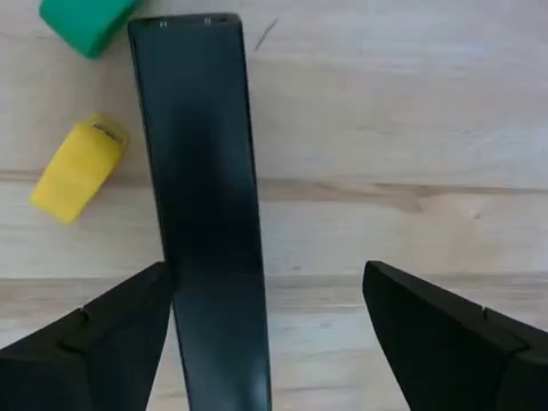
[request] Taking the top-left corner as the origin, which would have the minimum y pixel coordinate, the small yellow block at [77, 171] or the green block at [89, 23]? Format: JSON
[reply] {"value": "the green block"}
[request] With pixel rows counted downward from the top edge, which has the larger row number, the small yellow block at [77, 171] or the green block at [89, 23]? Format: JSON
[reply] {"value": "the small yellow block"}
